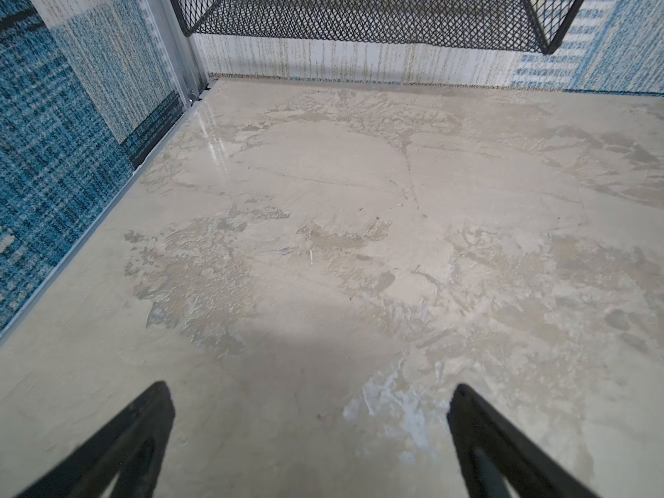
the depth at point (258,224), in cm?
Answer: approx. 22.6 centimetres
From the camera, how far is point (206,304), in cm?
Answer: approx. 18.7 centimetres
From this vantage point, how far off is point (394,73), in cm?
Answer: approx. 37.4 centimetres
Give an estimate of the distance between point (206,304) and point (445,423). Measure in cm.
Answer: approx. 15.7 centimetres
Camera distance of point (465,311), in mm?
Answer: approx. 185 millimetres
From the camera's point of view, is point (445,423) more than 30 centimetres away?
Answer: nope
